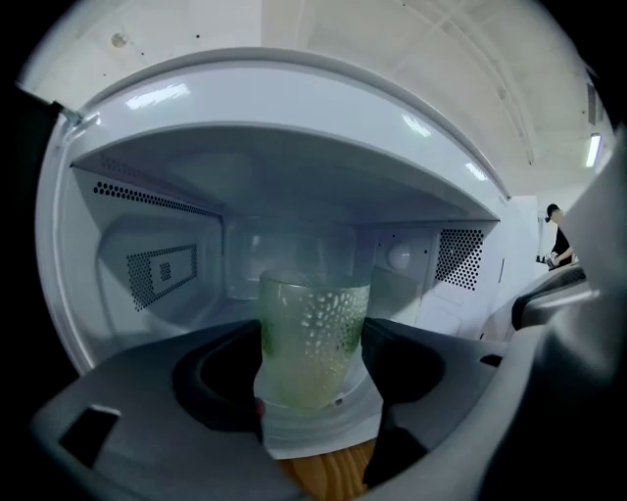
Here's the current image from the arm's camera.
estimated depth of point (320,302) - 3 in
